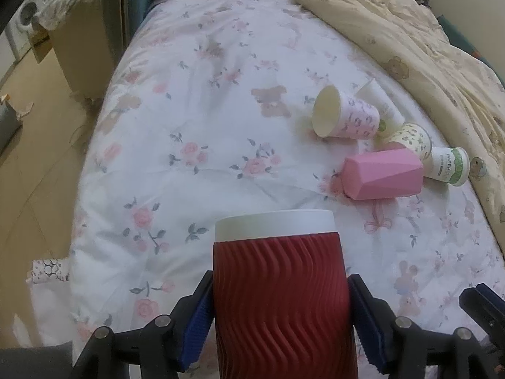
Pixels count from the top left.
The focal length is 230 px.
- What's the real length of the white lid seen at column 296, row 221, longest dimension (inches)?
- ~2.2 inches
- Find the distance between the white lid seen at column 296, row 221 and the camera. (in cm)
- ~9.2 centimeters
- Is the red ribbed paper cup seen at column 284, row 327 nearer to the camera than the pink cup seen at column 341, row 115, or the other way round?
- the red ribbed paper cup
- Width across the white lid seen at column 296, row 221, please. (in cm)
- ~1.1 centimeters
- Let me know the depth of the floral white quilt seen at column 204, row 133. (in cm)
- ~22.8 centimeters
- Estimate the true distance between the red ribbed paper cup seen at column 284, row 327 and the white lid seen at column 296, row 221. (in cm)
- ~4.3 centimeters
